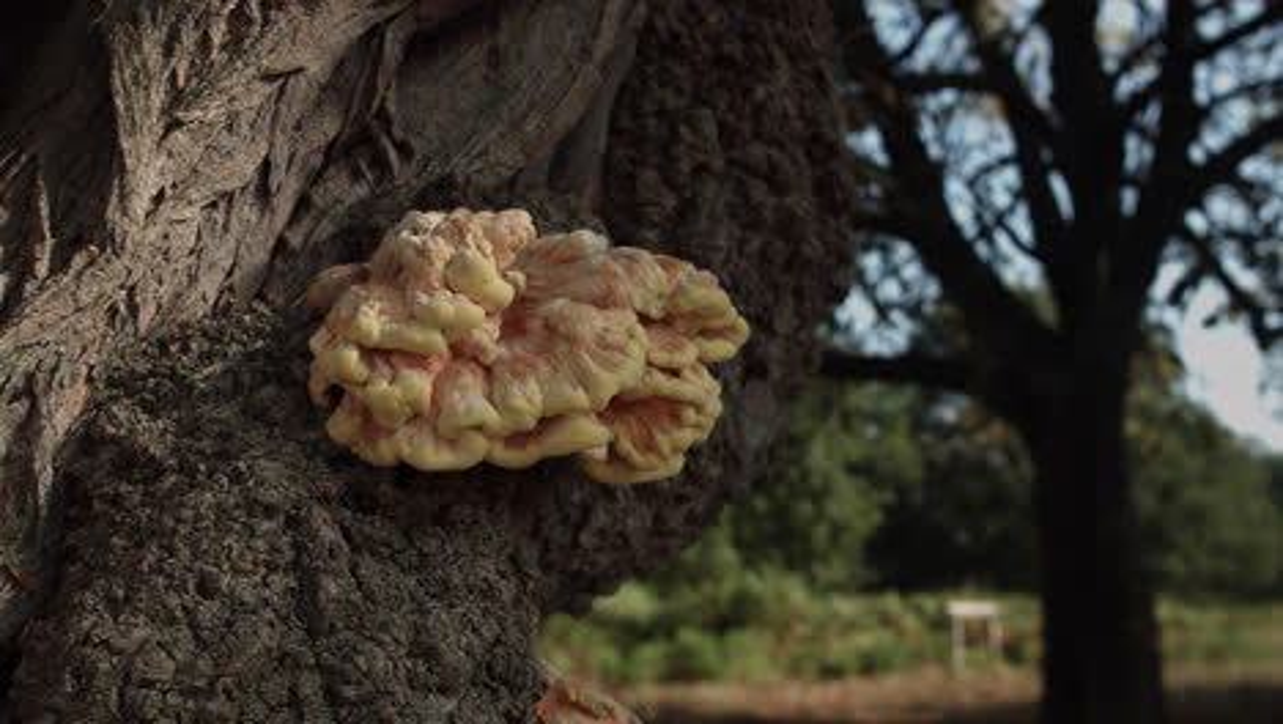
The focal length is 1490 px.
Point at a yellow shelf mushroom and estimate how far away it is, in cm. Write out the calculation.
Position in the image: (519, 346)
Edges: (311, 341), (727, 357)
Size in the image = sqrt((727 - 311)^2 + (357 - 341)^2) = 416 px
True size: about 30.0 cm
Depth = focal length * true size / size in the image = 1490 * 30.0 / 416 = 107.5 cm
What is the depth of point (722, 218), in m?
1.252
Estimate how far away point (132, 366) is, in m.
1.092
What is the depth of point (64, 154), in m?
1.107
